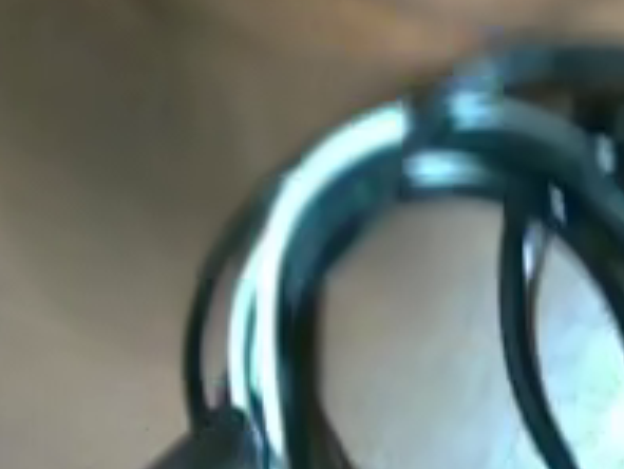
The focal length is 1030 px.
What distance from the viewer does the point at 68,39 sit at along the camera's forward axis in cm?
24.5

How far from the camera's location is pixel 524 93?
16.9 centimetres

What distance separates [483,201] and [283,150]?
0.05 meters

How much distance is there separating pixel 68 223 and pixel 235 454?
0.17 m

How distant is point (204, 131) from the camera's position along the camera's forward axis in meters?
0.22

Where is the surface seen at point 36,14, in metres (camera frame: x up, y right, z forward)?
(0.052, -0.063, 0.250)

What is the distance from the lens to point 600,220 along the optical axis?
158 mm

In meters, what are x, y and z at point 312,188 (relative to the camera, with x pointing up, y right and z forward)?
(0.009, 0.001, 0.196)

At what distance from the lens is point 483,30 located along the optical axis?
6.86 inches

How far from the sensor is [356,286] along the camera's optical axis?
0.20 metres

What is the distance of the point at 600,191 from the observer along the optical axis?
0.513ft

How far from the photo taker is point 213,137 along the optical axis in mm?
221

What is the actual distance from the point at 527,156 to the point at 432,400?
57 mm

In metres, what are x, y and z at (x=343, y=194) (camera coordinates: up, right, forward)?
(0.008, 0.007, 0.193)

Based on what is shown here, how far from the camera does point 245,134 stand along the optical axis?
0.21m

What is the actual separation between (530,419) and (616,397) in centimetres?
1.7
